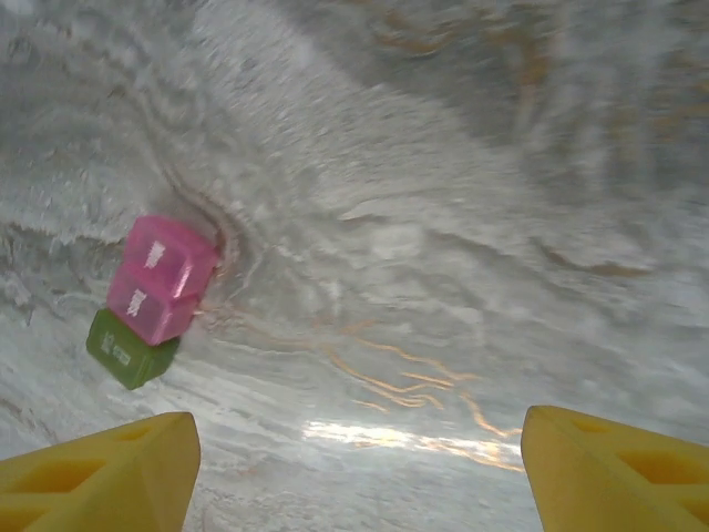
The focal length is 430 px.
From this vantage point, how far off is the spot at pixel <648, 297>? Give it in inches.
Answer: 6.0 inches
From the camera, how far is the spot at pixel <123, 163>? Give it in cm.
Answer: 23.9 centimeters
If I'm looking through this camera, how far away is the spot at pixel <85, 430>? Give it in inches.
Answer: 11.0 inches
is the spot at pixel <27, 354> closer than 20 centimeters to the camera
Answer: no
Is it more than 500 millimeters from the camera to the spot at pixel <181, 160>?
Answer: no
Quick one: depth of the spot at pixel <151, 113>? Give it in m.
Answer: 0.228 meters
